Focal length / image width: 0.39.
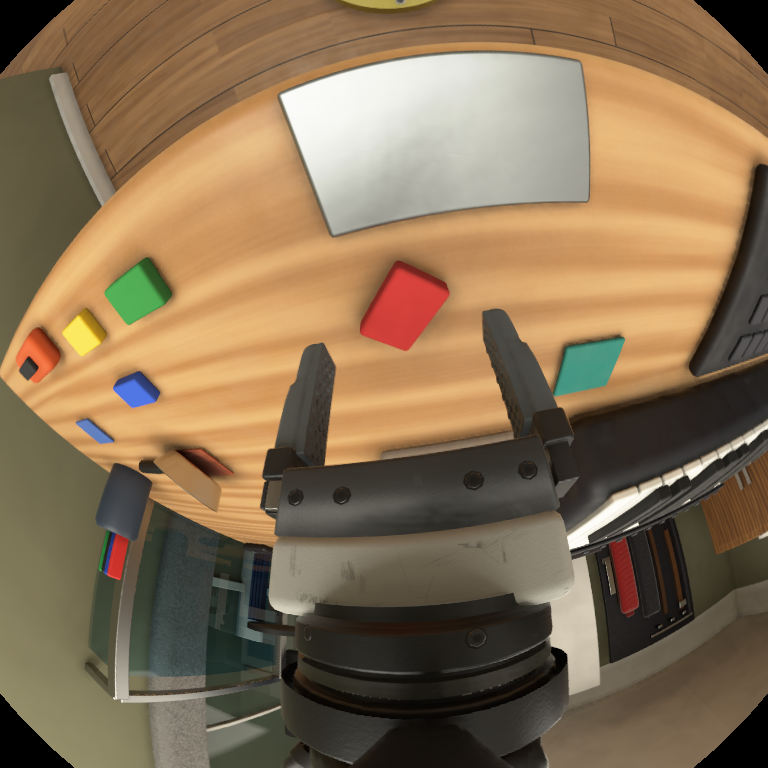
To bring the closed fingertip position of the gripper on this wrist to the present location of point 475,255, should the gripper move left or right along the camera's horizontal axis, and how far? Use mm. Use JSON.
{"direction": "right", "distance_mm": 42}

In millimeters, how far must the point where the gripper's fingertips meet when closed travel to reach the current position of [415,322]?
43

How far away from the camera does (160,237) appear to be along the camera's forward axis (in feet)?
0.42

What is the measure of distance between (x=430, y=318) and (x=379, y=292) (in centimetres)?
3.3

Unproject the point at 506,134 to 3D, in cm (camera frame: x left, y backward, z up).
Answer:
(-5.4, -9.0, 11.0)

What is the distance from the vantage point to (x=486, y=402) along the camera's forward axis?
248 millimetres

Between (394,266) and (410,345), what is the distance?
52 mm

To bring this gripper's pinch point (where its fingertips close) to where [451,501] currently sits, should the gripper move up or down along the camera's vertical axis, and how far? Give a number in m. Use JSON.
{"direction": "down", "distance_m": 0.045}

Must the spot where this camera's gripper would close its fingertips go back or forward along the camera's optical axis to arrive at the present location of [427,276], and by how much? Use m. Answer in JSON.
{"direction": "forward", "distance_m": 0.023}

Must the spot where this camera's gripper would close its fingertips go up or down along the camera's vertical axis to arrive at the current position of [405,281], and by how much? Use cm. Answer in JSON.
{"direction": "up", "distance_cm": 3.3}

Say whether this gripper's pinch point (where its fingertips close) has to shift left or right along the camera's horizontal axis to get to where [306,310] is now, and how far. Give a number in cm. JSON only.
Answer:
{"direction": "left", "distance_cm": 5.7}

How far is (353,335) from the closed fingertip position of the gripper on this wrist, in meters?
0.07

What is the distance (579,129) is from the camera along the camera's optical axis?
3.17 inches

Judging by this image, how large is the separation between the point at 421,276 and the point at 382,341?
0.05m

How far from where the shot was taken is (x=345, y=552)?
0.06 metres

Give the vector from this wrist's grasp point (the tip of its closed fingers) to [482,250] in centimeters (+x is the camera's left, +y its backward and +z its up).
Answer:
(-4.5, -1.7, 5.4)

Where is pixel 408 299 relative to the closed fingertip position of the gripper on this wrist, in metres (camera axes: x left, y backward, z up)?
(-0.004, -0.027, 0.026)

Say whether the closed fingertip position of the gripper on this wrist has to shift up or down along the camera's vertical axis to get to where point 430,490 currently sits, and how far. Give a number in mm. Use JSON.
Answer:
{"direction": "down", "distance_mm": 44}

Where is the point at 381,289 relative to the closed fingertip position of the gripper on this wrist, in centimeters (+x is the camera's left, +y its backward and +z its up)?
(1.0, -2.8, 3.2)

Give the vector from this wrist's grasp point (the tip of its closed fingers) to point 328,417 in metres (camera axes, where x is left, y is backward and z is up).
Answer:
(0.031, 0.011, -0.033)
